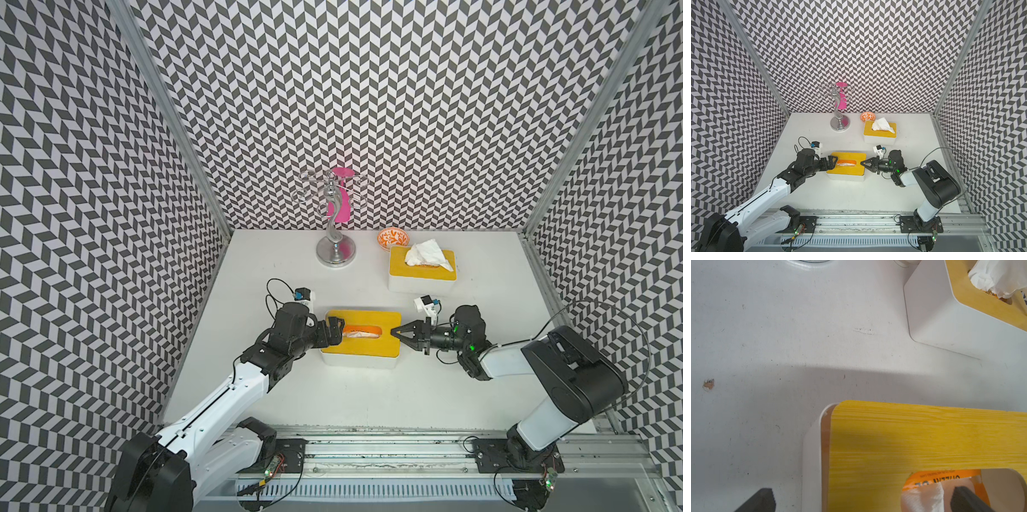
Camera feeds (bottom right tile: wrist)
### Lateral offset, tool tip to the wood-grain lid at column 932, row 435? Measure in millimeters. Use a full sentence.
The off-center distance of the wood-grain lid at column 932, row 435 from the gripper centerline is 59 millimeters right.

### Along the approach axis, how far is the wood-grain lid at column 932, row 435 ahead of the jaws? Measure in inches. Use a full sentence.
Along the tool axis, the wood-grain lid at column 932, row 435 sits beyond the tool tip by 1.9 inches.

